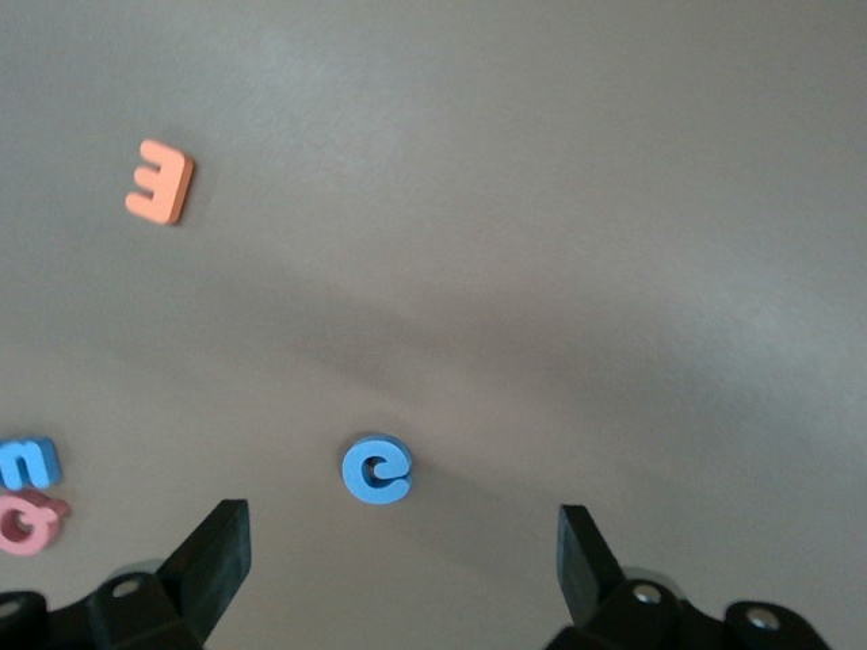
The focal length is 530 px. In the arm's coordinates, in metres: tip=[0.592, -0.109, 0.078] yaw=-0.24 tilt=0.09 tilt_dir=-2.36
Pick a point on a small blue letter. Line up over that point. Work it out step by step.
Small blue letter: at (377, 463)
Spot straight below the gripper: (424, 435)
Gap right in the picture ≈ -0.023 m
Gap up in the picture ≈ -0.013 m
Picture right, in the arm's axes = (cos(yaw), sin(yaw)) = (cos(-0.24), sin(-0.24)) = (0.971, -0.238)
Picture up, in the arm's axes = (-sin(yaw), cos(yaw)) = (0.238, 0.971)
Move = gap right * picture right + gap up * picture up = -0.023 * (0.971, -0.238) + (-0.013) * (0.238, 0.971) = (-0.025, -0.007) m
Goal = tip + move = (0.592, -0.109) + (-0.025, -0.007) = (0.567, -0.116) m
Length of the move = sqrt((-0.025)^2 + (-0.007)^2) = 0.026 m
Lined up to begin with (within 0.02 m)? 0.026 >= 0.02, so no
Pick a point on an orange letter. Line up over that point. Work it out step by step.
Orange letter: at (167, 183)
Spot straight below the gripper: (424, 435)
Gap right in the picture ≈ -0.105 m
Gap up in the picture ≈ 0.115 m
Picture right, in the arm's axes = (cos(yaw), sin(yaw)) = (cos(-0.24), sin(-0.24)) = (0.971, -0.238)
Picture up, in the arm's axes = (-sin(yaw), cos(yaw)) = (0.238, 0.971)
Move = gap right * picture right + gap up * picture up = -0.105 * (0.971, -0.238) + 0.115 * (0.238, 0.971) = (-0.075, 0.137) m
Goal = tip + move = (0.592, -0.109) + (-0.075, 0.137) = (0.517, 0.028) m
Length of the move = sqrt((-0.075)^2 + 0.137^2) = 0.156 m
Lined up to begin with (within 0.02 m)? 0.156 >= 0.02, so no
